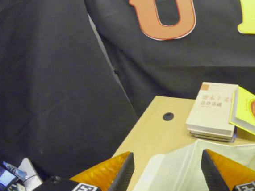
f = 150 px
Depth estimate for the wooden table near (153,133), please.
I'd estimate 24.1 inches.
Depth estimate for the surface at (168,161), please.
I'd estimate 17.0 inches.
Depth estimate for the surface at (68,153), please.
I'd estimate 32.7 inches.
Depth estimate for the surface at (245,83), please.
I'd estimate 20.7 inches.
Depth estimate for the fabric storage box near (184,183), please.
I'd estimate 10.2 inches.
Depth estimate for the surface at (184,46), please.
I'd estimate 24.2 inches.
